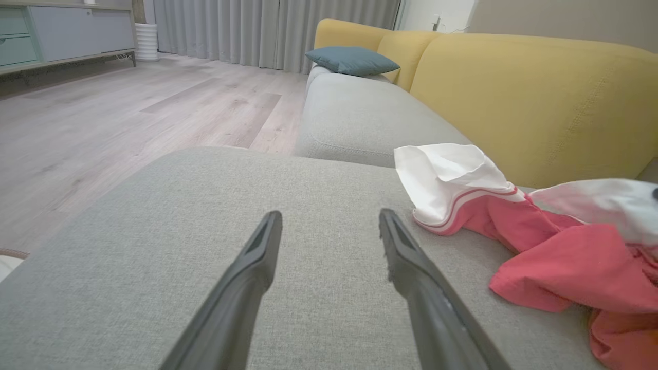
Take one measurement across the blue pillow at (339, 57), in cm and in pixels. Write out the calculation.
Real size ~ 63.9 cm
Edges: (307, 52), (398, 69)
Apparent size = sqrt((398 - 307)**2 + (69 - 52)**2) = 93 px
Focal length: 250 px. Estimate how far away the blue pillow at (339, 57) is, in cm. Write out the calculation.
Distance from the camera = focal length * real size / apparent size = 250 * 63.9 / 93 = 171.8 cm
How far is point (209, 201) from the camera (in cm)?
30.1
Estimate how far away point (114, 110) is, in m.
1.411
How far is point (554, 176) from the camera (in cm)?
61.5
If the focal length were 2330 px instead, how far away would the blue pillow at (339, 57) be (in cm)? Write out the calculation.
Distance from the camera = focal length * real size / apparent size = 2330 * 63.9 / 93 = 1600.9 cm
